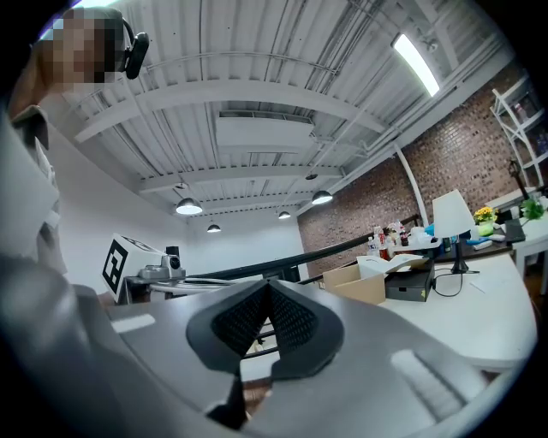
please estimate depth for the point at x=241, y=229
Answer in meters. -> It's roughly 5.70 meters from the lens.
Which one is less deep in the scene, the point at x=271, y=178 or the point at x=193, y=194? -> It looks like the point at x=271, y=178 is nearer.
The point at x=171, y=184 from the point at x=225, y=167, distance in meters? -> It's about 1.30 meters.
